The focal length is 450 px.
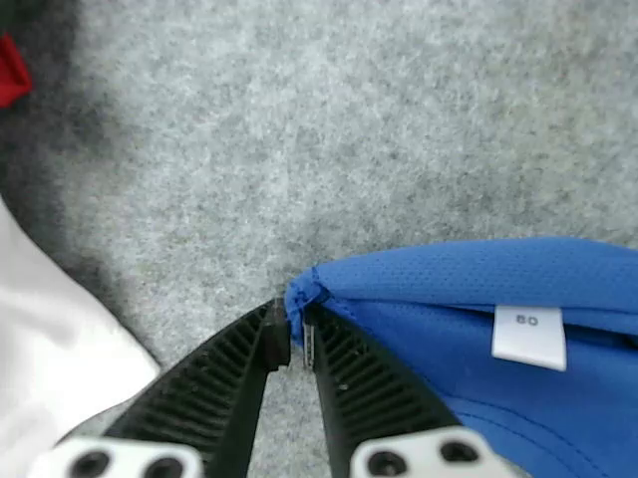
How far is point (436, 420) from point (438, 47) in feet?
0.28

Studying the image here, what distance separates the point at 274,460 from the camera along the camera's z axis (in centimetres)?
13.4

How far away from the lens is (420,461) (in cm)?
7.0

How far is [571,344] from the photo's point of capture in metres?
0.11

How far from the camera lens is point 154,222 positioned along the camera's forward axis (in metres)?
0.12

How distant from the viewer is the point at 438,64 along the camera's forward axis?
113 millimetres

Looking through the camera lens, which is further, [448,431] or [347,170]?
[347,170]

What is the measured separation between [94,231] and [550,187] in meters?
0.12

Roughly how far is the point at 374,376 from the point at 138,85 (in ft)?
0.30

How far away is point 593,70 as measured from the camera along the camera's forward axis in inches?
4.43

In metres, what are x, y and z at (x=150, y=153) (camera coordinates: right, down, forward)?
(-0.041, -0.021, 0.119)

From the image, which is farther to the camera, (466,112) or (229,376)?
(466,112)

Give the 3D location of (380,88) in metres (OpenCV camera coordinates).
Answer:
(0.018, -0.037, 0.114)

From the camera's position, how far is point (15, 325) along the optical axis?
128 millimetres

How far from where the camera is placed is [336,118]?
0.378 ft

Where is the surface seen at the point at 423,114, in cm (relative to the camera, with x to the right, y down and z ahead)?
(2.9, -3.1, 11.5)

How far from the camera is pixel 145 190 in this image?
0.12m

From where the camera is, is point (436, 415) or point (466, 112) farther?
point (466, 112)

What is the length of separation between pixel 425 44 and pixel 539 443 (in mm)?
108

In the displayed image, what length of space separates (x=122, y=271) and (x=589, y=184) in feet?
0.41
